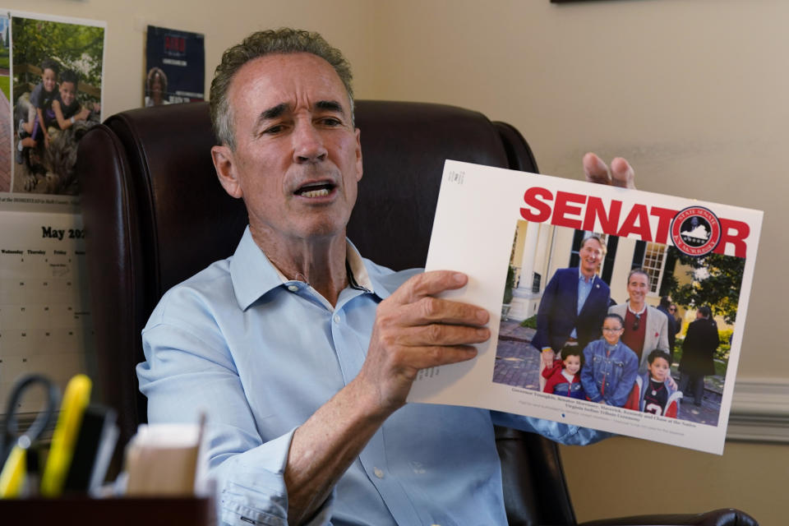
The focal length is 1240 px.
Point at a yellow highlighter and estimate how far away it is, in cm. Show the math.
Position in the image: (66, 435)
Opposite edges: (48, 496), (82, 375)
Span in the image = √((82 - 48)² + (496 - 375)²) = 126 px
Real span ≈ 11.0 cm
Depth = focal length · real span / span in the image = 1240 · 11.0 / 126 = 108.3 cm
